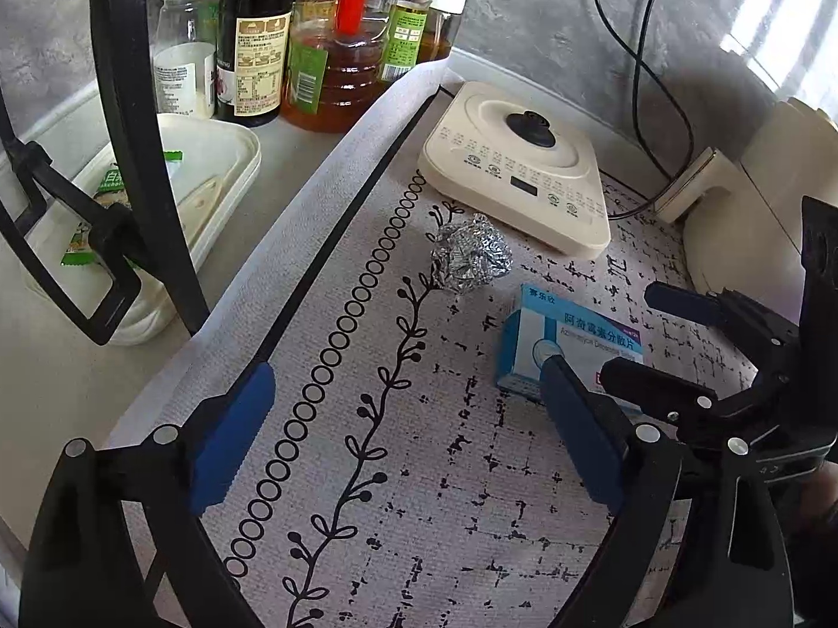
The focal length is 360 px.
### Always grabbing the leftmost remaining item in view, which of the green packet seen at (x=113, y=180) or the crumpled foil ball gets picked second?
the crumpled foil ball

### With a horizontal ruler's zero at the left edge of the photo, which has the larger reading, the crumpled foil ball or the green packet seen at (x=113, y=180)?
the crumpled foil ball

